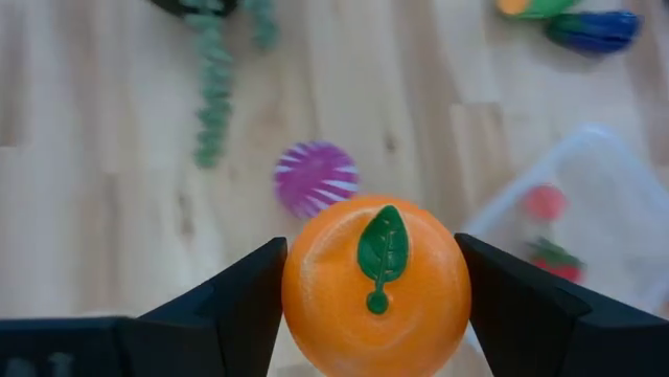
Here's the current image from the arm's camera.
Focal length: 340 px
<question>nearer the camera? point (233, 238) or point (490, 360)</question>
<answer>point (490, 360)</answer>
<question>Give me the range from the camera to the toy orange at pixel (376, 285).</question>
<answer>roughly 0.078 metres</answer>
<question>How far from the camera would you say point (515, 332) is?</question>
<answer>roughly 0.074 metres</answer>
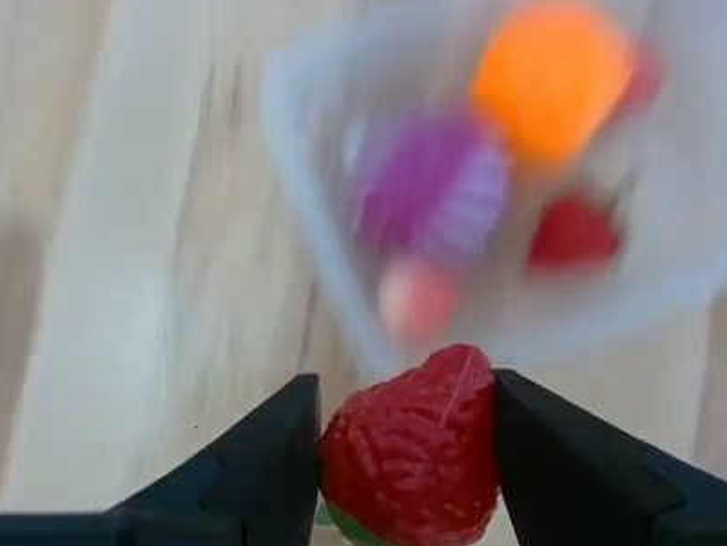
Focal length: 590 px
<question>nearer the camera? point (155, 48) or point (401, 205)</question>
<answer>point (401, 205)</answer>
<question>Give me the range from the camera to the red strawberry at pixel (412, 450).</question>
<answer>roughly 0.090 metres</answer>
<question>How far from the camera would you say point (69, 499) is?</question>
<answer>roughly 0.206 metres</answer>
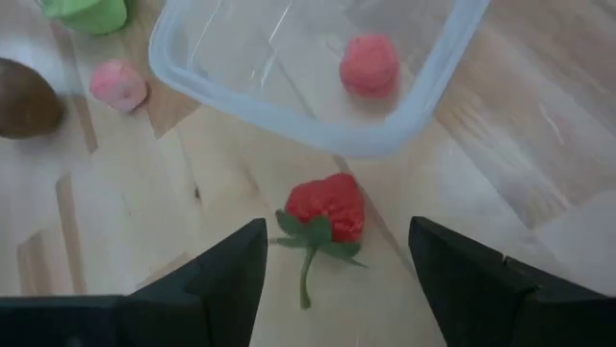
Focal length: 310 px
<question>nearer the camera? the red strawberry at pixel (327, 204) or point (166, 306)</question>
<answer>point (166, 306)</answer>
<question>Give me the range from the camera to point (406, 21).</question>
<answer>roughly 0.154 metres</answer>
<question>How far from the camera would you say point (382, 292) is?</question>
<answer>roughly 0.127 metres</answer>
